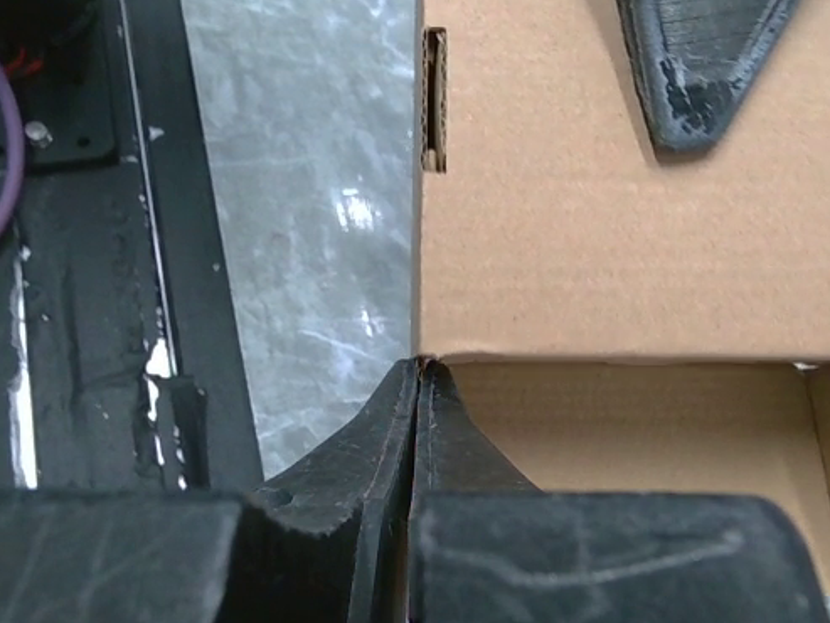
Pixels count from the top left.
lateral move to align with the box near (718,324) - right: 58 millimetres
